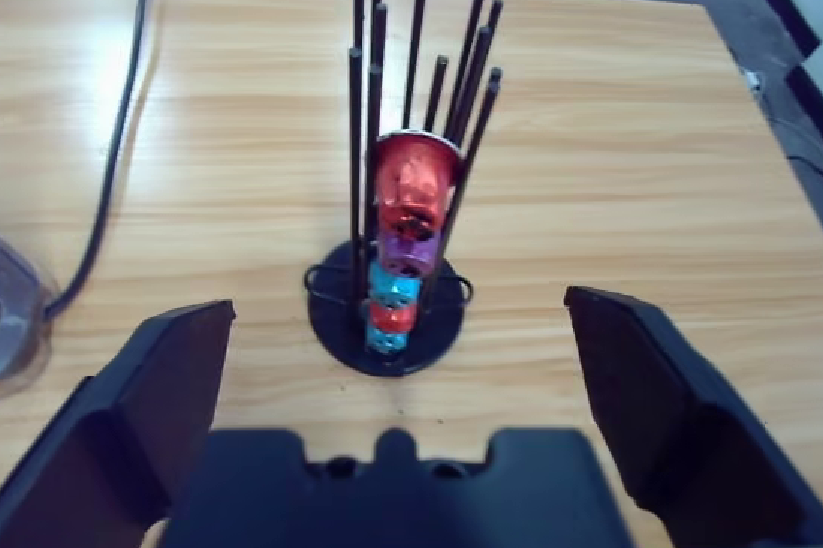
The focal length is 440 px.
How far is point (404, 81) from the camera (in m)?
0.40
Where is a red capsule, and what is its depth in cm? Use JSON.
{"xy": [389, 319], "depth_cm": 24.0}
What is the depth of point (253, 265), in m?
0.32
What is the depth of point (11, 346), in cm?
25.0
